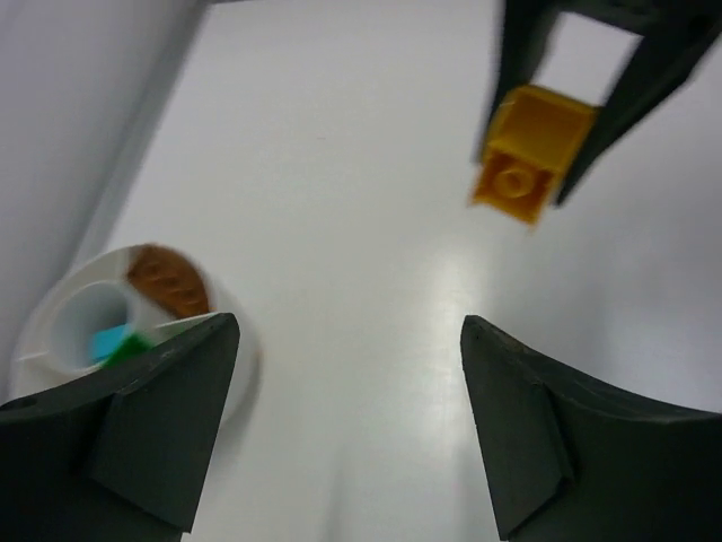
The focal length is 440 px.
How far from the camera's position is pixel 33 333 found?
0.31m

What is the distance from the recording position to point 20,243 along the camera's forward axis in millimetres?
446

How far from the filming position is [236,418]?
35.6cm

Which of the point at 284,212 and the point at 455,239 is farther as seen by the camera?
the point at 284,212

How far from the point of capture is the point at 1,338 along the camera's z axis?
16.95 inches

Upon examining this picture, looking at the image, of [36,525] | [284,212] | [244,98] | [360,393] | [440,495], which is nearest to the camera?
[36,525]

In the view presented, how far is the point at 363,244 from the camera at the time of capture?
1.343ft

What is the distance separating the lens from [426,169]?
17.17 inches

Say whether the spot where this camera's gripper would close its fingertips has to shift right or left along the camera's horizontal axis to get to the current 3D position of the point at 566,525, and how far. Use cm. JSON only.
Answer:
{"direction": "right", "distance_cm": 4.2}

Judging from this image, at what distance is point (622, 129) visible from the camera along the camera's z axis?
167mm

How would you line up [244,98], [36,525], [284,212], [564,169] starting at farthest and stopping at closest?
[244,98] > [284,212] > [564,169] > [36,525]

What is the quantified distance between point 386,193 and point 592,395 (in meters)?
0.37

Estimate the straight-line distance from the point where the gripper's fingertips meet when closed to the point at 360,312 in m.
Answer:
0.23

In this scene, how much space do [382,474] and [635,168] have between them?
34.6 cm

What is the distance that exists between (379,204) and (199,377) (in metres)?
0.33

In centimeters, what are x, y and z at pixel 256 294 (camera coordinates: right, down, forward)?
(-9.8, 1.6, 40.4)

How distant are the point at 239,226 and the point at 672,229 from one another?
393mm

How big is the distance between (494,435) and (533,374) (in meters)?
0.03

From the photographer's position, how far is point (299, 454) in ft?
1.10

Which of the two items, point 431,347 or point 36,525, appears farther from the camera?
point 431,347

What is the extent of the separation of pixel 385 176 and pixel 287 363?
20.5cm

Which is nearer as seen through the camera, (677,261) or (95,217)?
(677,261)

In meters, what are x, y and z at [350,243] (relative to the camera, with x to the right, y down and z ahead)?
(-0.013, -0.031, 0.412)

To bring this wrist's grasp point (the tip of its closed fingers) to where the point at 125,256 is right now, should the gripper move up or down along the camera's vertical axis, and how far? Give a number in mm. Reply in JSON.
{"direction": "up", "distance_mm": 31}

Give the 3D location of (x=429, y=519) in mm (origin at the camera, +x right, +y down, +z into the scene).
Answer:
(45, 167, 301)

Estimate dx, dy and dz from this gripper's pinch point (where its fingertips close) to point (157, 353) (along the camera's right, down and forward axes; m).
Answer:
(-0.045, 0.003, -0.042)

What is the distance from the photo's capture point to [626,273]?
35.6cm
